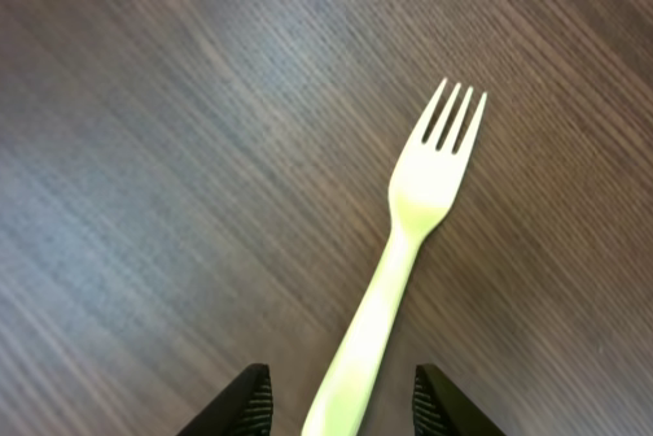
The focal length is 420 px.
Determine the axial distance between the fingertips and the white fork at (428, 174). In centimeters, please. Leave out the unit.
8.5

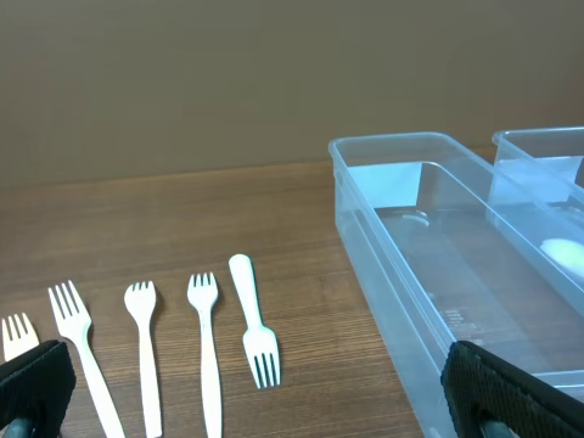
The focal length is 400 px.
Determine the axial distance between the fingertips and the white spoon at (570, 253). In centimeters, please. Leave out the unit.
21.2

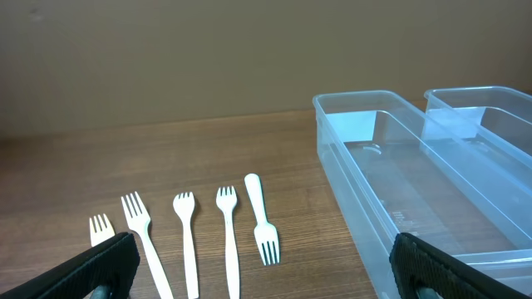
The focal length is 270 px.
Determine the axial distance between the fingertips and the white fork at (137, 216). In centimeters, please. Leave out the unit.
21.1

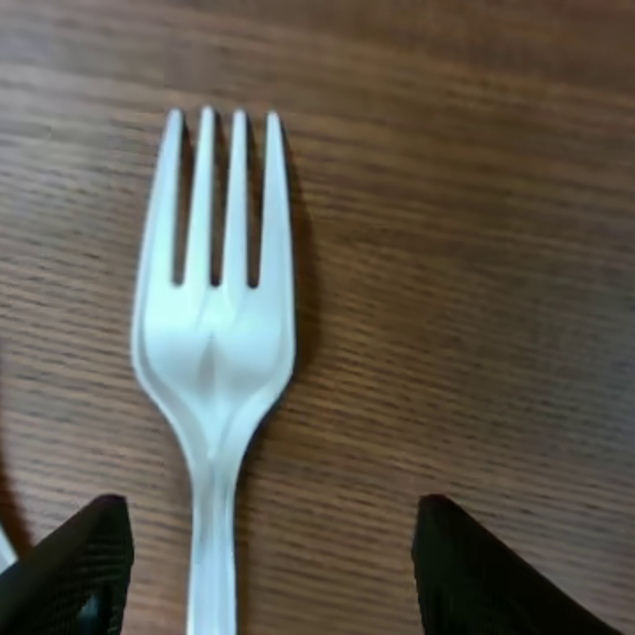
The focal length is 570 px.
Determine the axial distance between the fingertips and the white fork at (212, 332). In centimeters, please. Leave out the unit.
1.6

